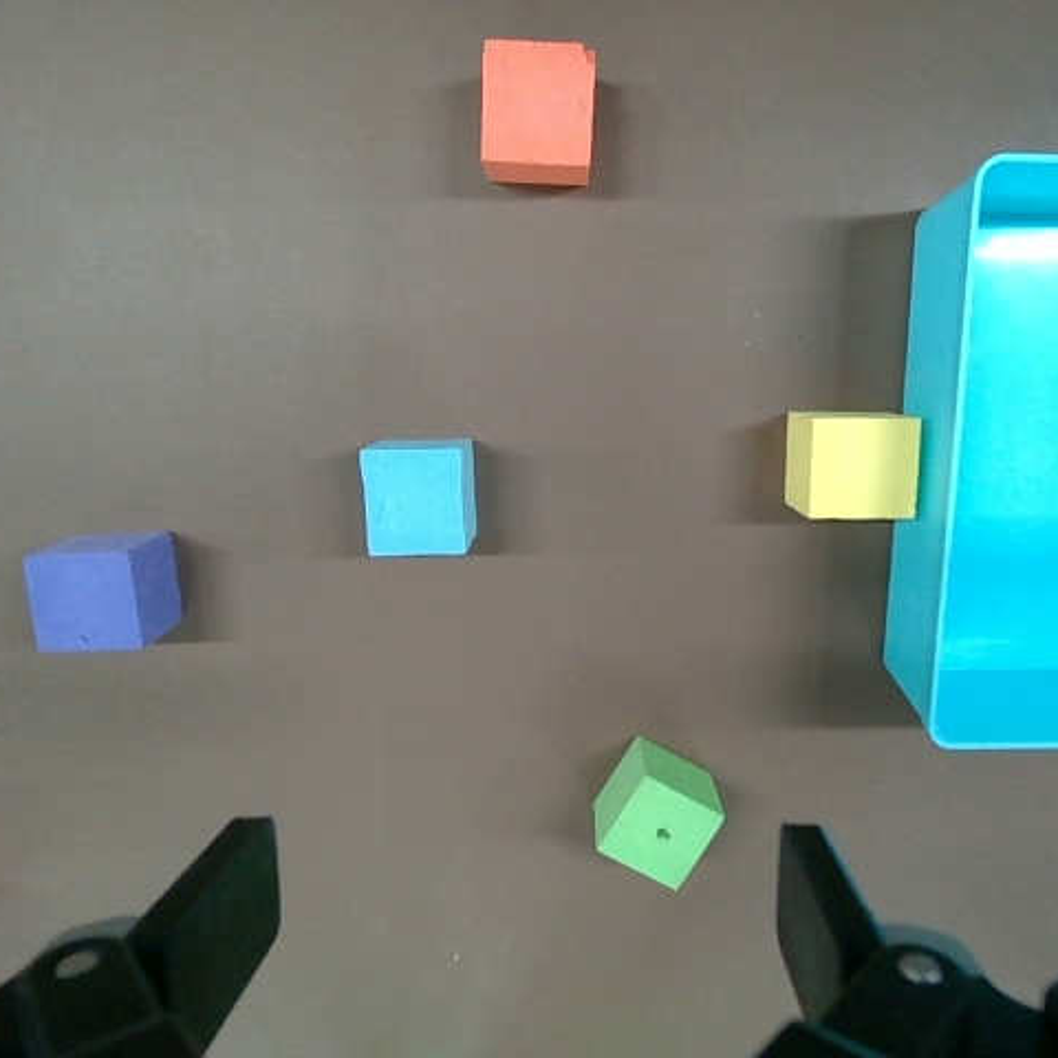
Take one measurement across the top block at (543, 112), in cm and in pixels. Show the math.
Physical span ≈ 5.8 cm
Endpoints: (484, 111), (592, 114)
Span in the image = sqrt((592 - 484)^2 + (114 - 111)^2) = 108 px
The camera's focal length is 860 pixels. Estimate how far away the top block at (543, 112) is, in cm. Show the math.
Depth = focal length * physical span / span in the image = 860 * 5.8 / 108 = 46.2 cm
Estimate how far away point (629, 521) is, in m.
0.560
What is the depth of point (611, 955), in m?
0.622
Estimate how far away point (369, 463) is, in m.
0.489
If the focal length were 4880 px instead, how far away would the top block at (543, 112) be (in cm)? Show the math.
Depth = focal length * physical span / span in the image = 4880 * 5.8 / 108 = 262.1 cm
